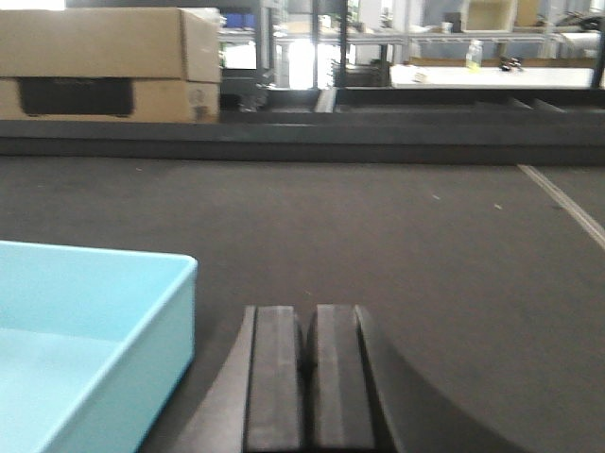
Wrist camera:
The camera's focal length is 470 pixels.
Out of the spot at (495, 319) and the spot at (268, 394), the one further from the camera is the spot at (495, 319).
From the look of it, the spot at (369, 238) is 668 mm from the camera.
In terms of distance to the camera, between the spot at (150, 109) and the spot at (254, 249) the larger belongs to the spot at (150, 109).
